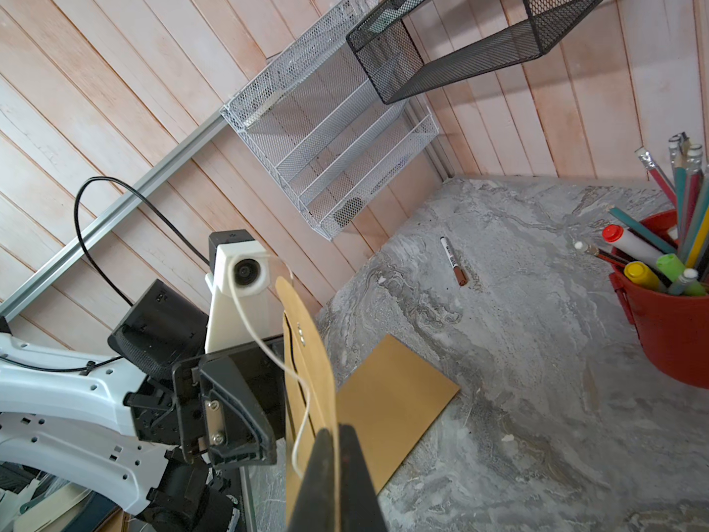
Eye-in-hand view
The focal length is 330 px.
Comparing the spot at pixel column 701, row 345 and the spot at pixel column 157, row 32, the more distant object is the spot at pixel column 157, row 32.
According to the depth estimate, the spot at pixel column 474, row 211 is 0.683 meters from the camera.
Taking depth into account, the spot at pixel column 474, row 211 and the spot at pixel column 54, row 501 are 1.025 meters apart.
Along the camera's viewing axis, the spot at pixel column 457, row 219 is 0.701 meters out.
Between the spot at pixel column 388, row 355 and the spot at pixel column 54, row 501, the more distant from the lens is the spot at pixel column 54, row 501.
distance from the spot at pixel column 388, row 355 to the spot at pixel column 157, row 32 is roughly 0.673 meters
